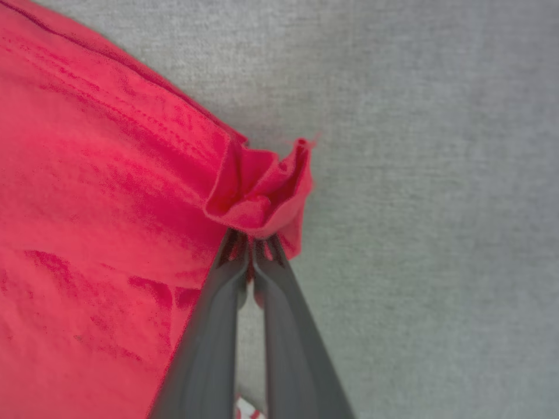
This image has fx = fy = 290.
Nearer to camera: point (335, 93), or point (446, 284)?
point (335, 93)

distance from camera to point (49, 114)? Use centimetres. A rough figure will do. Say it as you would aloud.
eleven centimetres

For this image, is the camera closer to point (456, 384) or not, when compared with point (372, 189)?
no

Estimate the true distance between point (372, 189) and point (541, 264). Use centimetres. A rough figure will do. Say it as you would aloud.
eight centimetres

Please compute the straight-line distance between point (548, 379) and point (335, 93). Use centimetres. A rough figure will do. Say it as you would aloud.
eighteen centimetres

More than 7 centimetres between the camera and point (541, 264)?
yes

